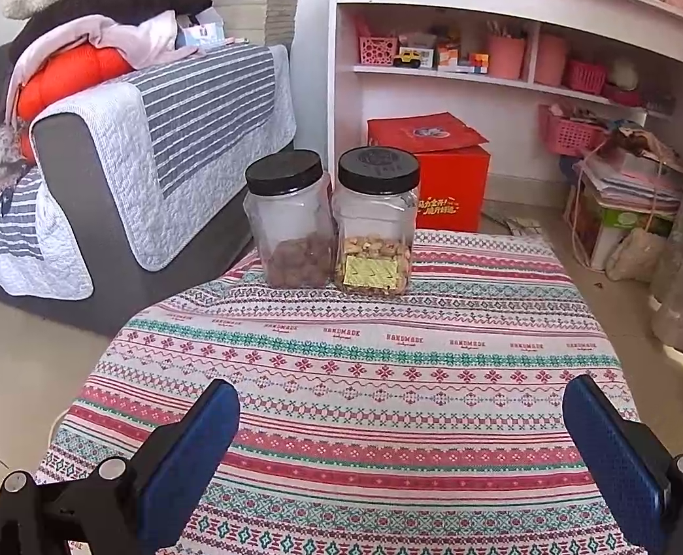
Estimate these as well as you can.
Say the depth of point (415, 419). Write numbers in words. three hundred sixty-three millimetres
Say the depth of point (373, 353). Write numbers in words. four hundred thirty-five millimetres
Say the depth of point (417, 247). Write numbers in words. five hundred eighty-five millimetres
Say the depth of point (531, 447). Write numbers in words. three hundred twenty-one millimetres
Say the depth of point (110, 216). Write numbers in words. five hundred fifty-two millimetres
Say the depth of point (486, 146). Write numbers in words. one thousand two hundred sixteen millimetres
